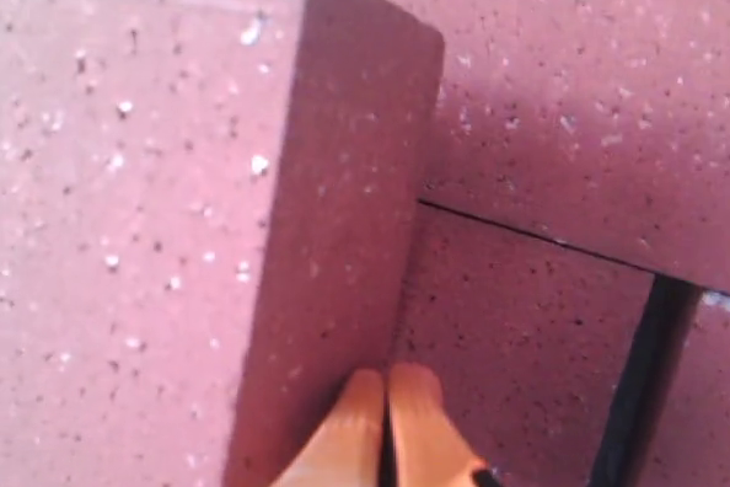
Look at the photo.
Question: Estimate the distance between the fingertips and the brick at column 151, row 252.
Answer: About 2.2 inches

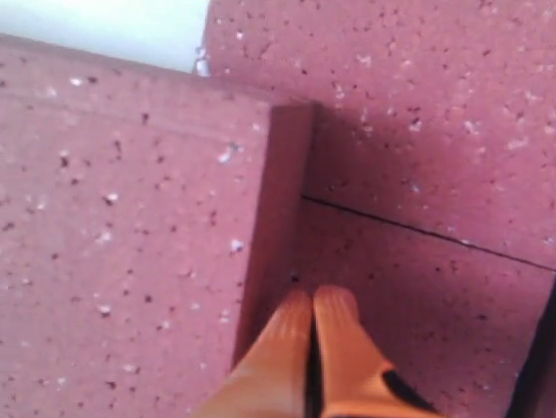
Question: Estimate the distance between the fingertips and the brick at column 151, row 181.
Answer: About 2.1 inches

